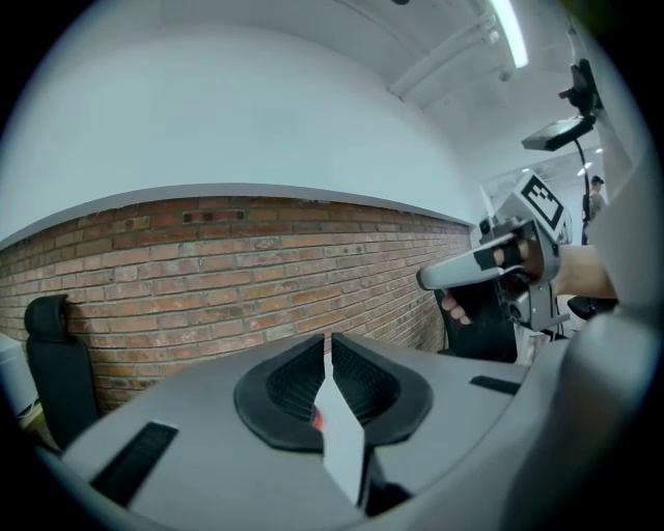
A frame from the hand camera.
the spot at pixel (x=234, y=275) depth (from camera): 19.4 inches
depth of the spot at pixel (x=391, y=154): 32.2 inches
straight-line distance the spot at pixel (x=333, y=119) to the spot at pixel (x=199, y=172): 25.4 inches
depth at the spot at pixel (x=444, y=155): 60.2 inches
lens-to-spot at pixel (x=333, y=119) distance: 23.8 inches
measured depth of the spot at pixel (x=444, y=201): 47.3 inches
